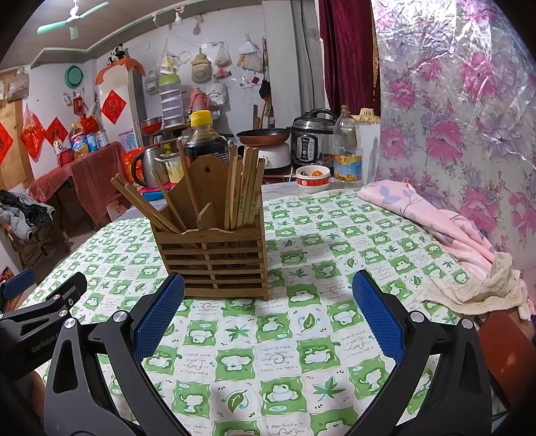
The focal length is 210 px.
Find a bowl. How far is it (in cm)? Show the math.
Pixel: (311, 183)
Opposite edges: (296, 179), (329, 179)
Apparent size = 329 − 296 = 33 px
Real size ≈ 11.0 cm
Depth = focal length × real size / apparent size = 210 × 11.0 / 33 = 70.0 cm
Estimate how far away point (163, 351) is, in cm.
19.1
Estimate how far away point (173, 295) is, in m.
0.088
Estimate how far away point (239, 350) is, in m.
0.200
